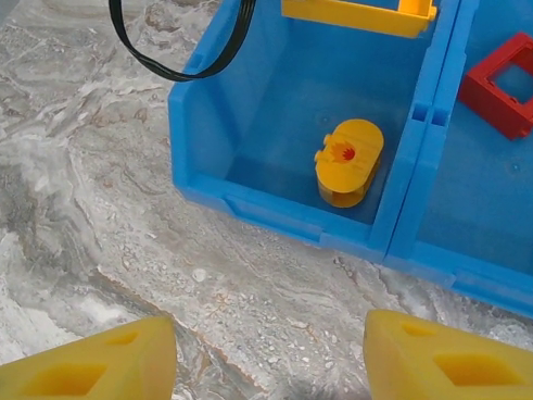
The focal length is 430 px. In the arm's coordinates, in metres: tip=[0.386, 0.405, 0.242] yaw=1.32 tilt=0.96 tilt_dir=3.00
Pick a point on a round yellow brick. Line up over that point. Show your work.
Round yellow brick: pixel (349, 161)
Where the gripper would land: (319, 382)
Gap right in the image ≈ 0.034 m
Gap up in the image ≈ 0.144 m
Image right, in the arm's axes = (cos(yaw), sin(yaw)) = (cos(1.32), sin(1.32)) = (0.248, 0.969)
Image up, in the arm's axes = (-sin(yaw), cos(yaw)) = (-0.969, 0.248)
Move = gap right * image right + gap up * image up = 0.034 * (0.248, 0.969) + 0.144 * (-0.969, 0.248) = (-0.131, 0.069) m
New position = tip + move = (0.386, 0.405) + (-0.131, 0.069) = (0.255, 0.474) m
Length of the move = sqrt((-0.131)^2 + 0.069^2) = 0.148 m
Already lined up (within 0.02 m)? 0.148 >= 0.02, so no
